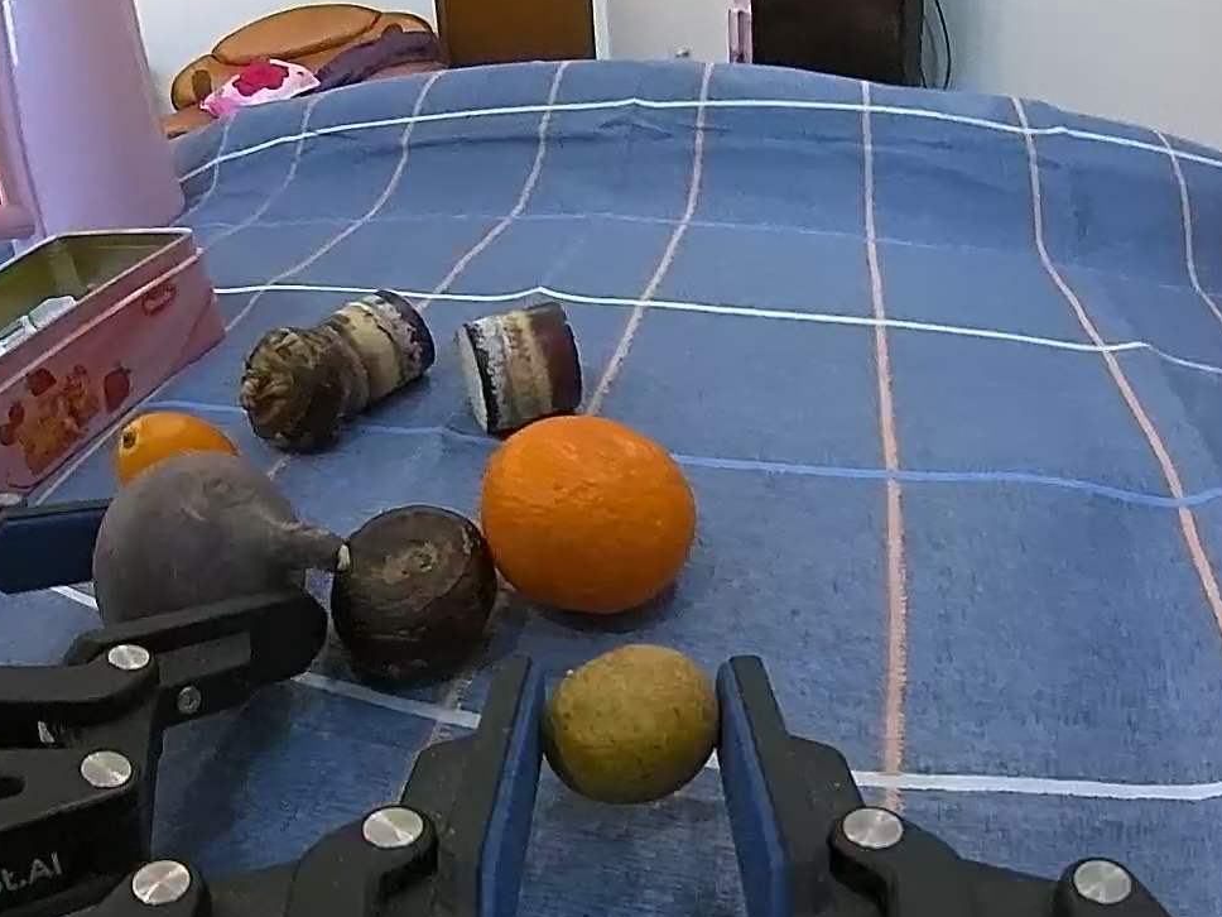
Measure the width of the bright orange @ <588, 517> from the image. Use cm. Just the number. 4.5
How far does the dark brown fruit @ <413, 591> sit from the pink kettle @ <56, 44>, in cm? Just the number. 46.5
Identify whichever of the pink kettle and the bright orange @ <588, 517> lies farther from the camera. pink kettle
